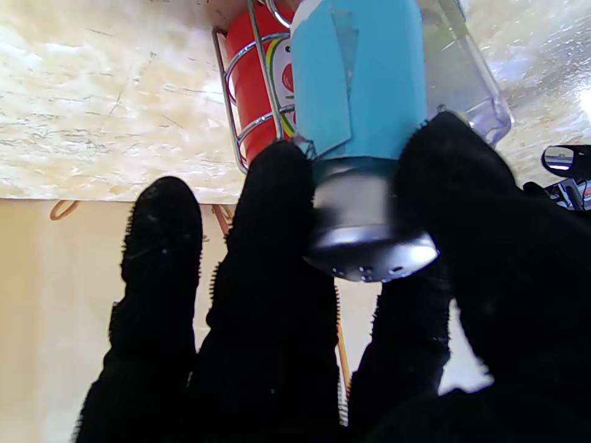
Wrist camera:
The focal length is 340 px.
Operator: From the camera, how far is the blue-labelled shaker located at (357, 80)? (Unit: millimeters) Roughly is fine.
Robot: 95 millimetres
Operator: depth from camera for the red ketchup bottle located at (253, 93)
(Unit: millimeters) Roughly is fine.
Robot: 163 millimetres
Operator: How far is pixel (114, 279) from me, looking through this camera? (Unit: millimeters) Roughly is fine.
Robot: 304 millimetres
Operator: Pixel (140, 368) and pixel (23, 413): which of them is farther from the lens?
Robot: Pixel (23, 413)
